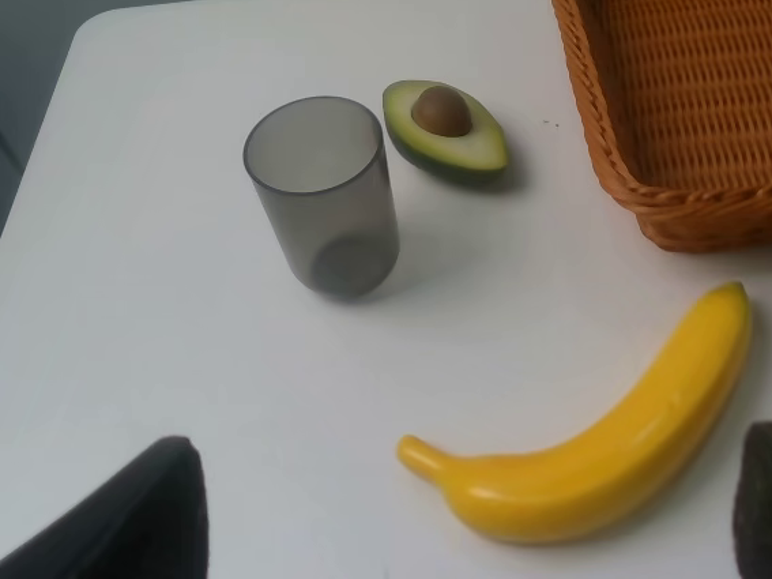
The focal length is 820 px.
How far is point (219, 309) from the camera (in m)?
0.473
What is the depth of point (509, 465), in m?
0.374
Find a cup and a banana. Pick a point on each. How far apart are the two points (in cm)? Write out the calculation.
Cup: at (324, 195), depth ≈ 39.2 cm
Banana: at (599, 436), depth ≈ 37.5 cm
Offset across the image ≈ 16.8 cm
Depth offset = 39.2 - 37.5 = 1.7 cm
Total distance = √(offset across the image² + depth offset²) = √(16.8² + 1.7²) = 16.9 cm
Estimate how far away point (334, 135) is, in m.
0.435
